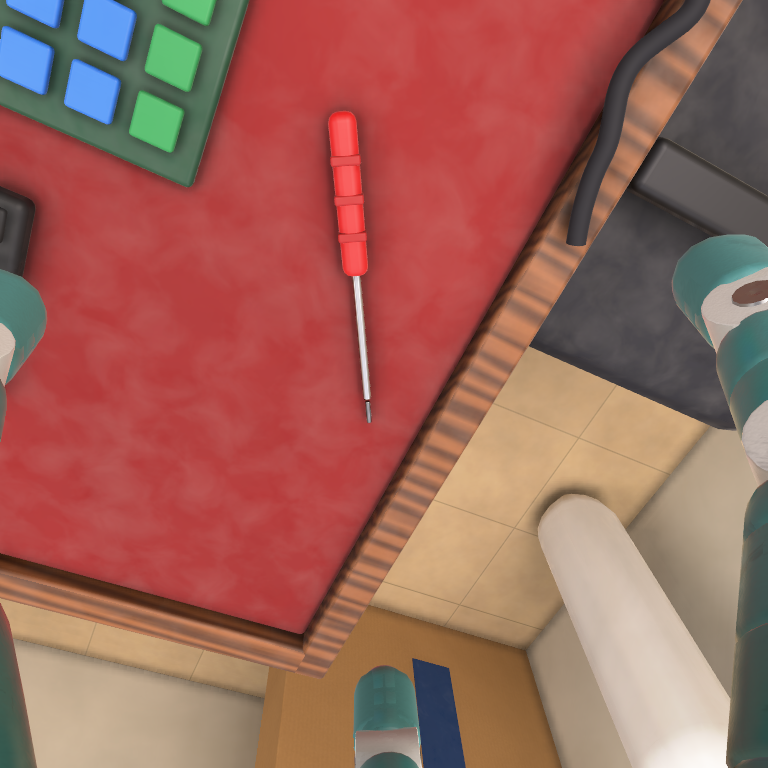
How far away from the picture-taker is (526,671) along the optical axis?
5.859 ft

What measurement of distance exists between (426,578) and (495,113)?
4.839ft

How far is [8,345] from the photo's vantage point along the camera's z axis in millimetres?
93

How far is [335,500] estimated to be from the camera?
0.626 meters

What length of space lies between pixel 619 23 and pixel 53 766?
1.969 metres

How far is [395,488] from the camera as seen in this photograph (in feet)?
1.982

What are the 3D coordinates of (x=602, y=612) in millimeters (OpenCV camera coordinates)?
(463, 484, 1213)

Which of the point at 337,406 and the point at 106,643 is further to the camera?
the point at 106,643

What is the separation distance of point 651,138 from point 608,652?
1.043 metres

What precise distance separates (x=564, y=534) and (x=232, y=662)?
113.8 centimetres

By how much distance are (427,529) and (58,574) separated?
1.098 metres

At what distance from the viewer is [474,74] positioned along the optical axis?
0.444 meters

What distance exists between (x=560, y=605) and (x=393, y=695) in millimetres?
1813

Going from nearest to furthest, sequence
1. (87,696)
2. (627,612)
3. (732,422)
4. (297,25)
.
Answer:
(297,25) → (732,422) → (627,612) → (87,696)

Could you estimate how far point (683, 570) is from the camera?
141.1cm

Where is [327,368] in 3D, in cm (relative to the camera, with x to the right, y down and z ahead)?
(-5.5, -1.5, 55.3)

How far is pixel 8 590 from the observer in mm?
638

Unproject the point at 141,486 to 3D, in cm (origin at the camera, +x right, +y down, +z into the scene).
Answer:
(-25.7, 10.8, 60.5)

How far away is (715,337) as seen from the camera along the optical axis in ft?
0.315

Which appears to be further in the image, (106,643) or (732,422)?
(106,643)

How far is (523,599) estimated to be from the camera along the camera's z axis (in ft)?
5.775

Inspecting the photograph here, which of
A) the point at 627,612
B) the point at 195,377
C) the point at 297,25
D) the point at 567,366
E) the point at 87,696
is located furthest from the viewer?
the point at 87,696

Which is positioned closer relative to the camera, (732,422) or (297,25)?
(297,25)
